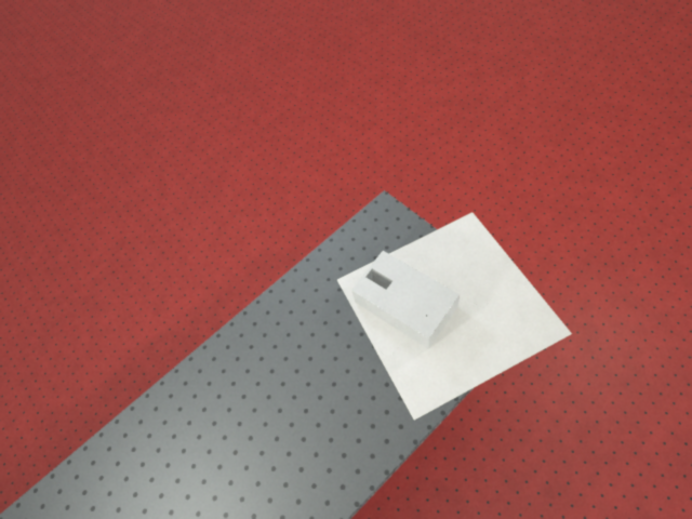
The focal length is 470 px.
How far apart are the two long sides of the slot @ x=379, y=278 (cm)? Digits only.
2.9
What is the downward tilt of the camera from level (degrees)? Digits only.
59
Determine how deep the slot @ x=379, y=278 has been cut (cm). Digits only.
4.4
